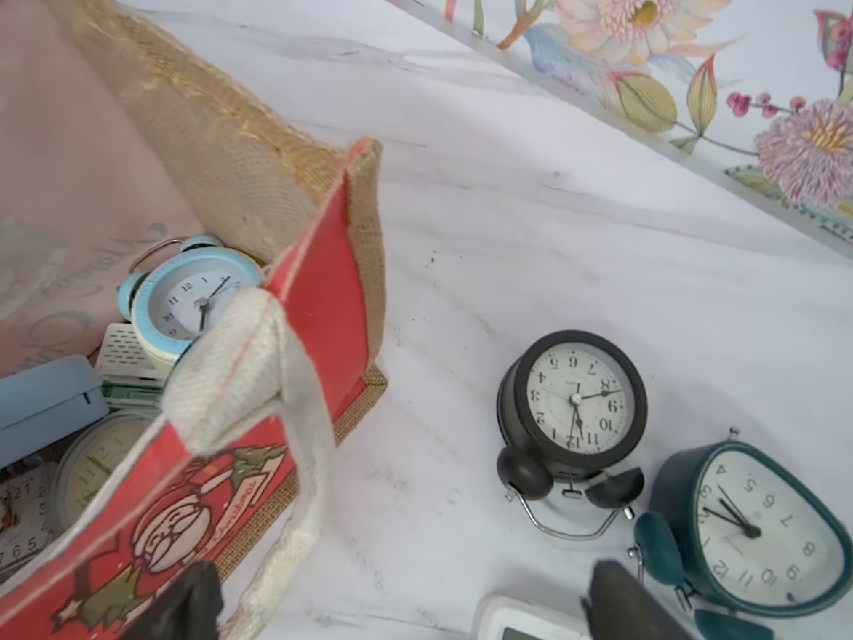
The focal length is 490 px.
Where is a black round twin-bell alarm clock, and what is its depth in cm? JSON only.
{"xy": [571, 395], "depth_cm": 30.3}
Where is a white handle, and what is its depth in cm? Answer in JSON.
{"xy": [246, 374], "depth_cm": 11.3}
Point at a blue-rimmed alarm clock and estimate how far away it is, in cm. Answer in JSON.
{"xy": [174, 298], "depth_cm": 29.6}
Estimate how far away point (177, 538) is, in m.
0.217
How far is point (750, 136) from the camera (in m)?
0.413
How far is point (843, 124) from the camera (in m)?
0.371
